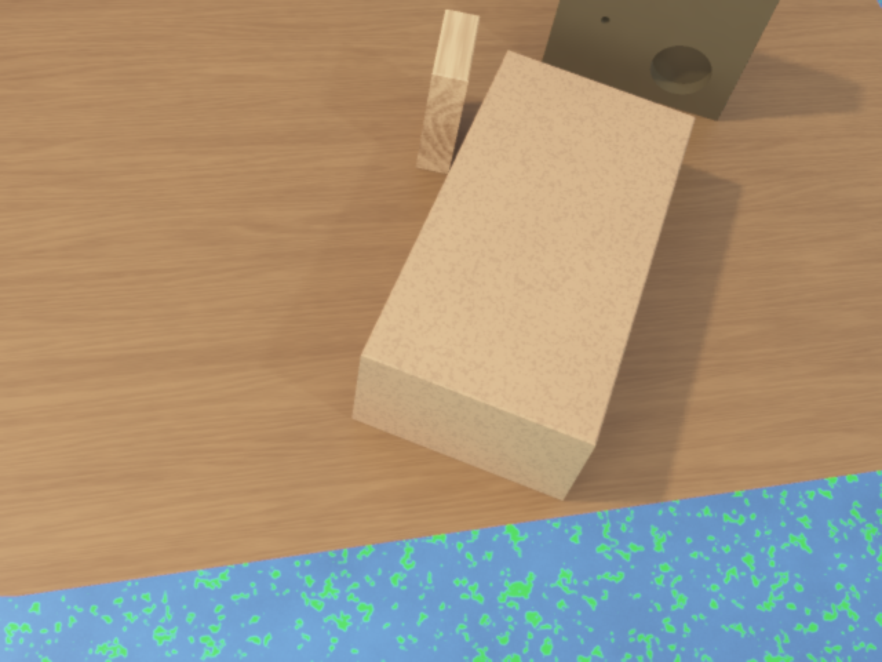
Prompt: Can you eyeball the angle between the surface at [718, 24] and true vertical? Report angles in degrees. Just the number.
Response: 0

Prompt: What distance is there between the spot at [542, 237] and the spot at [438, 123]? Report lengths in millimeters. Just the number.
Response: 102

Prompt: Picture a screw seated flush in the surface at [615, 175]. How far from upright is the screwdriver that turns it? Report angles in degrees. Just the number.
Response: 0

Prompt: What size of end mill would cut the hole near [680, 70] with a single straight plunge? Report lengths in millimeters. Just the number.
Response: 36

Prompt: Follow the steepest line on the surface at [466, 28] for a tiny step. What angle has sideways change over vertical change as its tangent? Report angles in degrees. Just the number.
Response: 90

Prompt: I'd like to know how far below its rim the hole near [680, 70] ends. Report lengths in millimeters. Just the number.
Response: 10

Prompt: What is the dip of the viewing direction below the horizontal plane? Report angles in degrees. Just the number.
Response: 57

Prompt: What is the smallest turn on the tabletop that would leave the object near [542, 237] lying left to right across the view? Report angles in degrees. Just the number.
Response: 70

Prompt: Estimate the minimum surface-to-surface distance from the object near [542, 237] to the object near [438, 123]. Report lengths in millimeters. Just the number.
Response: 9

